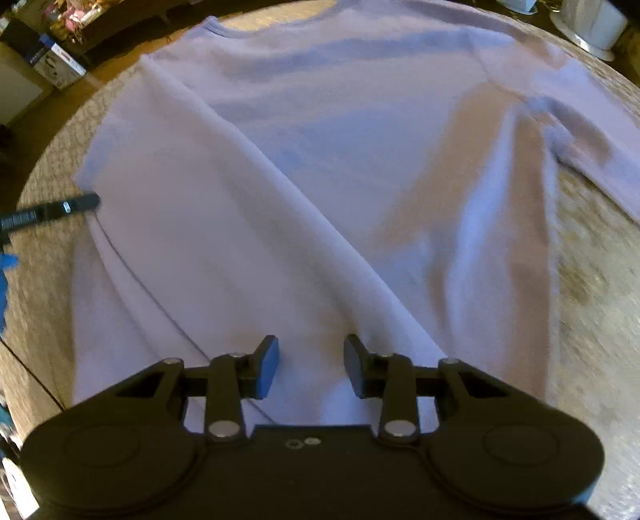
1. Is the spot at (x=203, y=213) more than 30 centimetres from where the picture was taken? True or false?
False.
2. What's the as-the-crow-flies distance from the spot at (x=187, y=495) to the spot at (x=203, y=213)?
Around 15.2 centimetres.
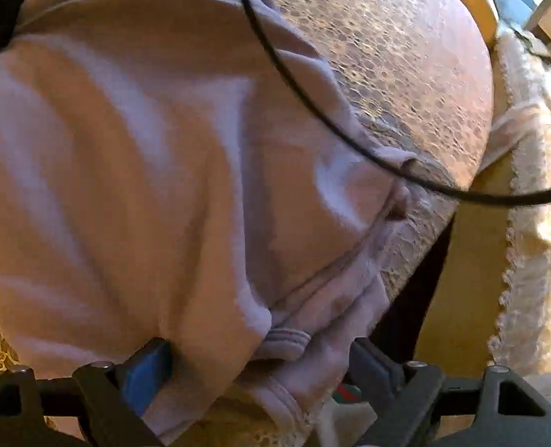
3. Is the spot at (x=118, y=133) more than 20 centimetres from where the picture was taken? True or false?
False.
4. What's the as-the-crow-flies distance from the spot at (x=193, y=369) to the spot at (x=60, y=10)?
Around 22.7 centimetres.
